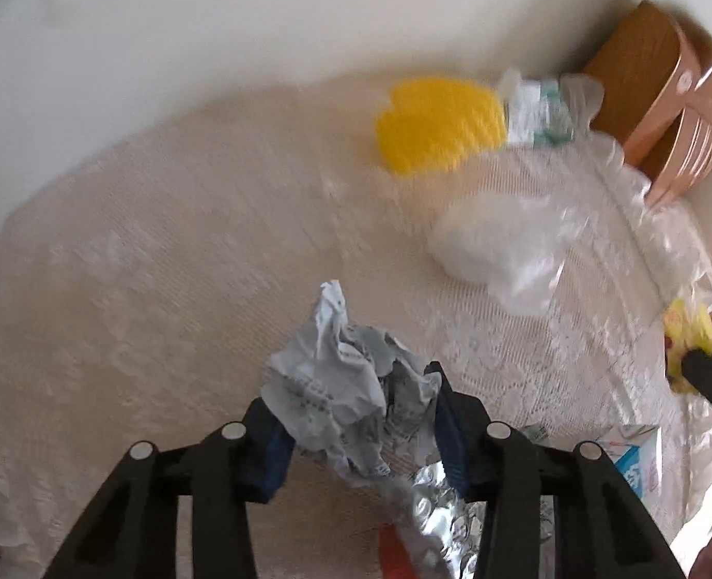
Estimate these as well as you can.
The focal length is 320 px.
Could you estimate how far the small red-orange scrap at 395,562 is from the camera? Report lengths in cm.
10.8cm
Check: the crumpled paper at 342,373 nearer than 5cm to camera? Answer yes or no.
no
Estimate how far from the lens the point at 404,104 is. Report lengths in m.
0.155m
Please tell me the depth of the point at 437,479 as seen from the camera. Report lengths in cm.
9.3cm
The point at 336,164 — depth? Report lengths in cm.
18.8cm
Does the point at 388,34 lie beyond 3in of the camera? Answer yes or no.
yes
